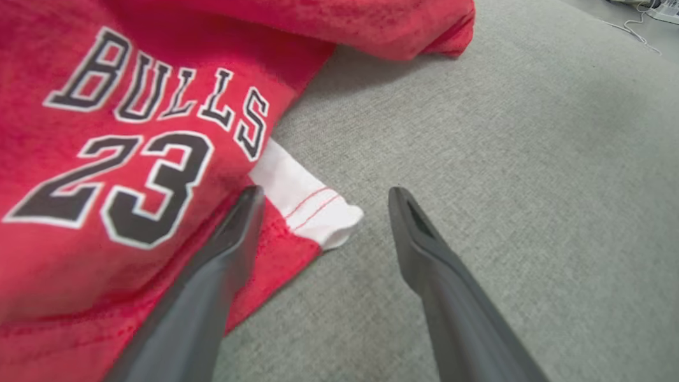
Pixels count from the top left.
distance from camera to the garment at (35, 120), in cm? No need to be exact.
6
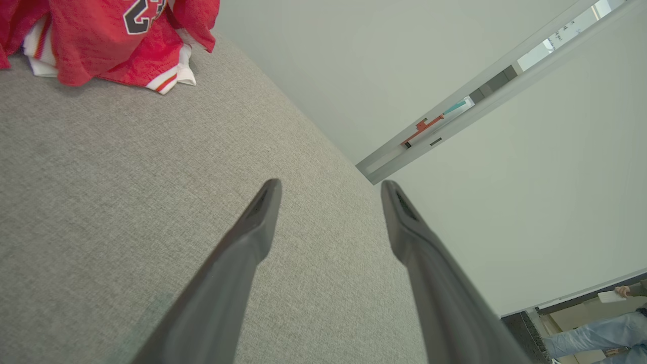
distance from camera to the garment at (101, 40), in cm? No need to be exact.
15
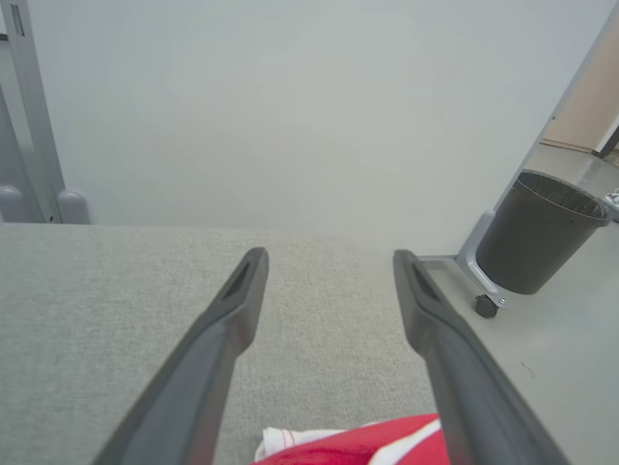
distance from camera to pixel (289, 449), in cm? No need to be exact.
16
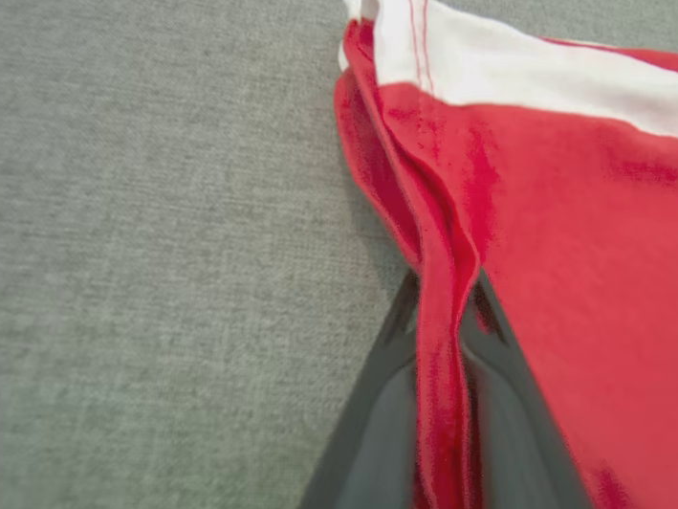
distance from camera to pixel (188, 335), in cm? No need to be exact.
10
